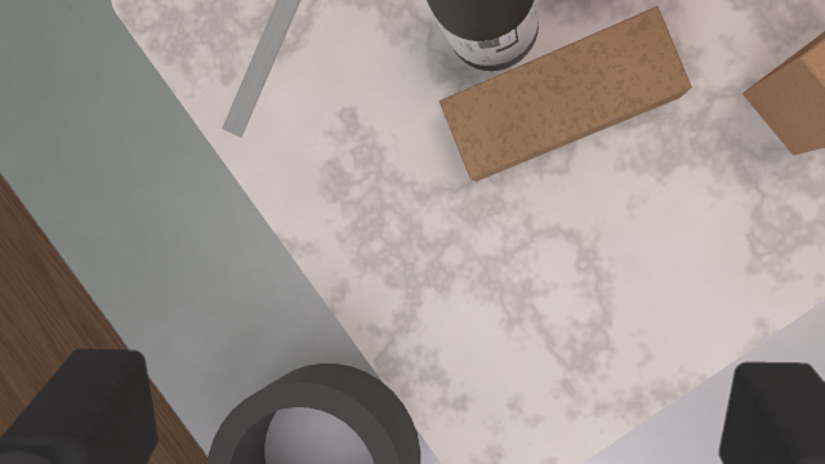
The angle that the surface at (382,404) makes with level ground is 90 deg.
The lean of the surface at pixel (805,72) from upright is 1 deg.
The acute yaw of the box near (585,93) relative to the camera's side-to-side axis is 22 deg.
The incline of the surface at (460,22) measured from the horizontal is 65 deg.
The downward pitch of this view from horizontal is 80 deg.
